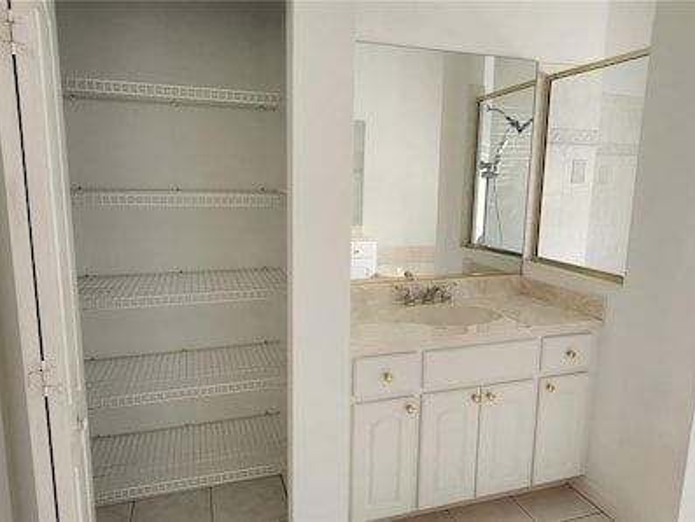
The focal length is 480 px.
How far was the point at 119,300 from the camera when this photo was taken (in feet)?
5.66

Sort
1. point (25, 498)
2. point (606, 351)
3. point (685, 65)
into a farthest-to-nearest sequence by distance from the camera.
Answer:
1. point (606, 351)
2. point (685, 65)
3. point (25, 498)

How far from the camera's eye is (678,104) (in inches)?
70.1

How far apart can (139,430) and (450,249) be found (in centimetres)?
172

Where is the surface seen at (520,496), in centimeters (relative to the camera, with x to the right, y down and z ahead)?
(80, 109, 224)

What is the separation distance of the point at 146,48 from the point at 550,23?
193 cm

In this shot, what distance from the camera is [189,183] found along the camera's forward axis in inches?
80.3

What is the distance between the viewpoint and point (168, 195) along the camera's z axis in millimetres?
1731

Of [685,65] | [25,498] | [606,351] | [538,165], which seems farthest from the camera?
[538,165]

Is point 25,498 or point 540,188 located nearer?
point 25,498

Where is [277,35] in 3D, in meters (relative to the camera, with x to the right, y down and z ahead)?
(-0.30, -0.96, 2.05)

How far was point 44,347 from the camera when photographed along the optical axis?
3.29ft

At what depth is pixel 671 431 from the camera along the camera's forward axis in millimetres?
1862

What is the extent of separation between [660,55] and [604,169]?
602 mm

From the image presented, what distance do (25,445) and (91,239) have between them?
85cm

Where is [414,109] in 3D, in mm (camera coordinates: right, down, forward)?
(312, -716, 2292)

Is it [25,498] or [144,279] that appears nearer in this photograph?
[25,498]

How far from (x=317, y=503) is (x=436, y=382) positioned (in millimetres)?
619

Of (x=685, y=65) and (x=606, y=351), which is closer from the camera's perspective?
(x=685, y=65)

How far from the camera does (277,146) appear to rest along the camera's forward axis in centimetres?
213

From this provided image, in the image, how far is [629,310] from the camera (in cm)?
201

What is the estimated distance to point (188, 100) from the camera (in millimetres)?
1892

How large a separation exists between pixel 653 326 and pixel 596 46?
1.52m
